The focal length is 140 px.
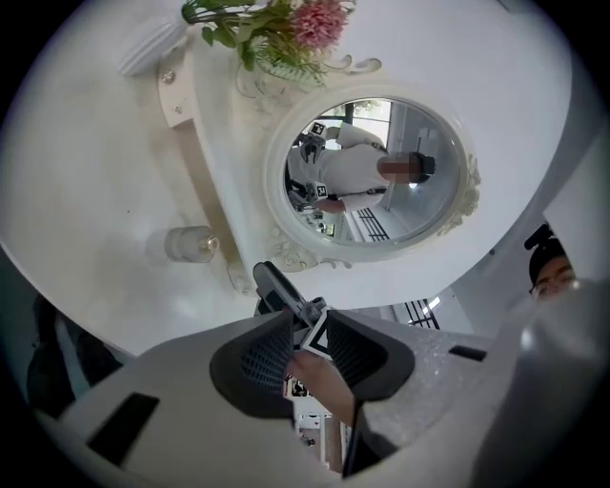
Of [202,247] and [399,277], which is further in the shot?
[399,277]

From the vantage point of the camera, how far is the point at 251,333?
62 millimetres

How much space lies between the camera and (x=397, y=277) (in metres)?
0.650

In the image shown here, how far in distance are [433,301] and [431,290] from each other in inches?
78.89

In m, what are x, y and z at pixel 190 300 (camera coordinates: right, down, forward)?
(-0.247, 0.126, 0.243)

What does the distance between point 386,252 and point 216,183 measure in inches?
21.28

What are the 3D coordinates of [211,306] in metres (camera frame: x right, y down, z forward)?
(-0.246, 0.167, 0.311)

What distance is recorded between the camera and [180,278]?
0.224 m

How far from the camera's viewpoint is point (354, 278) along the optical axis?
0.638 m

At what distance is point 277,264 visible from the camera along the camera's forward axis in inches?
20.49

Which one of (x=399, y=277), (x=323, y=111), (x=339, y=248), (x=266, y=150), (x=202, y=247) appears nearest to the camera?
(x=202, y=247)

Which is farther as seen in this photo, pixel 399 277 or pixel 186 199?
pixel 399 277

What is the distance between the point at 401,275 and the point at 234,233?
0.746 meters

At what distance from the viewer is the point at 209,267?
1.045 ft

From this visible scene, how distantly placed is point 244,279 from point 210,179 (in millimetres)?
294

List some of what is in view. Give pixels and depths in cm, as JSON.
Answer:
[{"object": "bottle", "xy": [190, 245], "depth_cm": 19.6}]

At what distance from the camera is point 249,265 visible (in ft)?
1.238

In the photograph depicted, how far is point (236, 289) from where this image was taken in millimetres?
430
